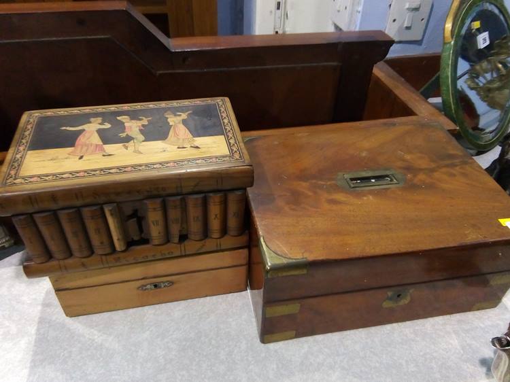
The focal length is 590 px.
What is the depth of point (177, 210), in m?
0.753
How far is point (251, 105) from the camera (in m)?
1.001
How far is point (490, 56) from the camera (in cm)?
105.8
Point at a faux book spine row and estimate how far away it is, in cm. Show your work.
Location: (126, 224)
Endpoints: (22, 238), (243, 210)
Span in the image = √((243 - 22)² + (238 - 210)²) = 223 px
Physical span ≈ 28.5 cm
Depth = focal length · physical span / span in the image = 590 · 28.5 / 223 = 75.4 cm
